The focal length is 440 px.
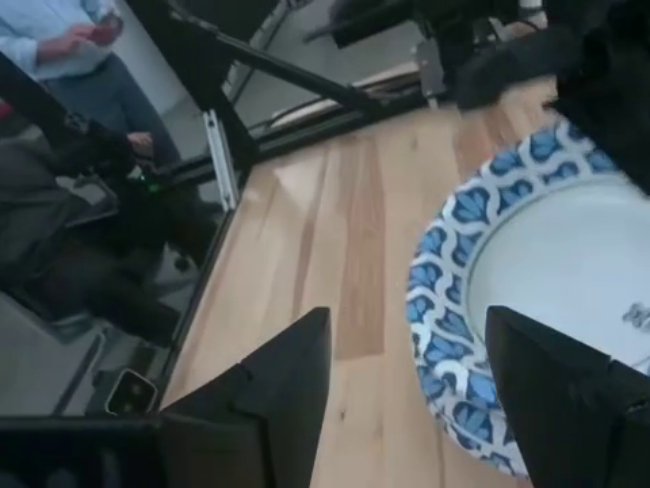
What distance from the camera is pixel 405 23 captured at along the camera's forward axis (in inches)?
36.62

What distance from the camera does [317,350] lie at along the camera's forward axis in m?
0.086

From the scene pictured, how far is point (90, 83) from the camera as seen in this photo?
6.132 ft

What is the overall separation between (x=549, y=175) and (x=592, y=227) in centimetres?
4.6

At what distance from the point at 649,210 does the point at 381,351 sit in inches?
8.75

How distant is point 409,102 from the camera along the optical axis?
0.642m

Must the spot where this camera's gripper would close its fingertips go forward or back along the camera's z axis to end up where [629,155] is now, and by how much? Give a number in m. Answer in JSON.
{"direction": "forward", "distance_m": 0.114}

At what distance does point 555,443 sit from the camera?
0.233 feet

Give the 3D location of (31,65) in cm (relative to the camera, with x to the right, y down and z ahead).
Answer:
(-107.3, -65.6, 172.3)

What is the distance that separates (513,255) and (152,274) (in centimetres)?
155.6

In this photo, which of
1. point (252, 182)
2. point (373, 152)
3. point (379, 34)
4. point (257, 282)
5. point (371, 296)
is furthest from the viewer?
point (379, 34)

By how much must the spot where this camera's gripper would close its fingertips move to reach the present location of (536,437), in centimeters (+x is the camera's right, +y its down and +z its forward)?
(1.8, 1.7, -3.0)

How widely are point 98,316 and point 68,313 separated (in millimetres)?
104

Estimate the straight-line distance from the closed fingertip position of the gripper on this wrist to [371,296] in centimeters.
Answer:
31.3

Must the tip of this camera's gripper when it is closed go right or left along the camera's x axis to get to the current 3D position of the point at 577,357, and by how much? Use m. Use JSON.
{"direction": "right", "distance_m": 0.022}

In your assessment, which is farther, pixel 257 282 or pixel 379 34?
pixel 379 34

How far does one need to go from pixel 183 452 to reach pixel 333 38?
3.379 feet

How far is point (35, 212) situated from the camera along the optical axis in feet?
4.734

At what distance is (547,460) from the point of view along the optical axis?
74 millimetres

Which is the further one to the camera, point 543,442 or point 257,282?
point 257,282

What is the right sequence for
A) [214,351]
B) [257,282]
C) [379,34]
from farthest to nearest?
[379,34], [257,282], [214,351]

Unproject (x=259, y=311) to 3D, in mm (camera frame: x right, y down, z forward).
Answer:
(-68, 71, 475)

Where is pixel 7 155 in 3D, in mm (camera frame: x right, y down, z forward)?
(-987, -277, 1468)

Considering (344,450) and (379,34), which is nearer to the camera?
(344,450)

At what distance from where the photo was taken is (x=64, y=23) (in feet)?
5.745

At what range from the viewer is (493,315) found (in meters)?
0.099

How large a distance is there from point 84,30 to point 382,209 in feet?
5.927
